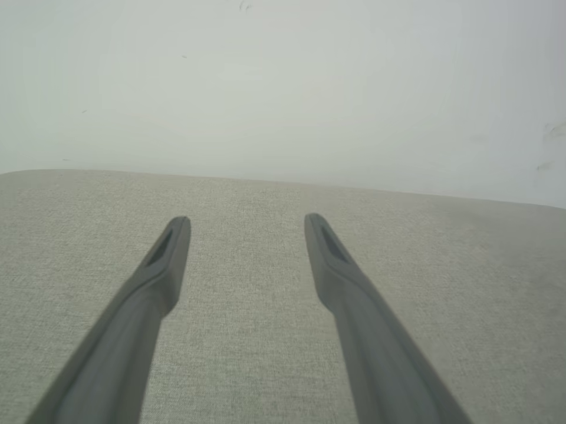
[request] Under 0.2 m from the camera, the spot at (x=259, y=22)?
a) No
b) Yes
[reply] a)
[request] What is the depth value of the spot at (x=486, y=313)?
a) 0.282 m
b) 0.609 m
c) 0.130 m
d) 0.060 m
[reply] a)
[request] distance from camera to the spot at (x=49, y=254)?
a) 0.174 m
b) 0.265 m
[reply] b)
